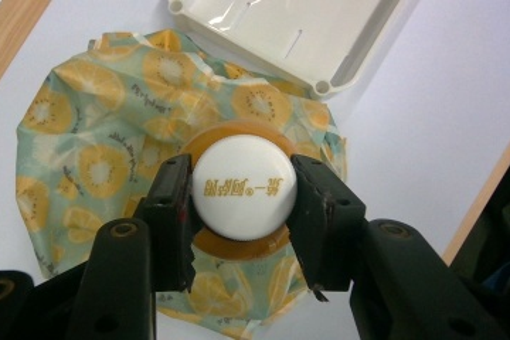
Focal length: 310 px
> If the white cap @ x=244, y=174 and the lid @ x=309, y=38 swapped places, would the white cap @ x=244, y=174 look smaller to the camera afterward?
Yes
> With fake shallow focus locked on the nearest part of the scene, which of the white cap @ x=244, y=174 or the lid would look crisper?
The white cap
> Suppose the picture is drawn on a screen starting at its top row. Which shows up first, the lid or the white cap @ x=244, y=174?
The lid
